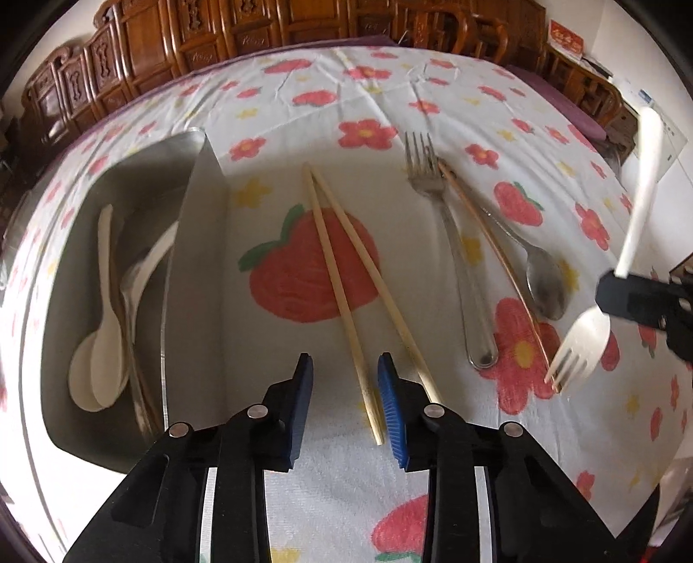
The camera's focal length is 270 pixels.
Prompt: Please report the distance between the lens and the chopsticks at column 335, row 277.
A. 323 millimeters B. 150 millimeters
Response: B

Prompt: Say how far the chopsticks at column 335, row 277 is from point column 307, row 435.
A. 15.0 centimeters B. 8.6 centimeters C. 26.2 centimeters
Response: B

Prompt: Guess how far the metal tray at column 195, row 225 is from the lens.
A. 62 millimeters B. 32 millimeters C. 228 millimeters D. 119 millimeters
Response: D

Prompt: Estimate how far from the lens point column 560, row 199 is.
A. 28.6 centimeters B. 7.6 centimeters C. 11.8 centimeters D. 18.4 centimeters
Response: D

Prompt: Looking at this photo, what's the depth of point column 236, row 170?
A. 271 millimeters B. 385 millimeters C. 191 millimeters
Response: C

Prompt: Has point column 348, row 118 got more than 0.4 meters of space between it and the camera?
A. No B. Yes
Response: A

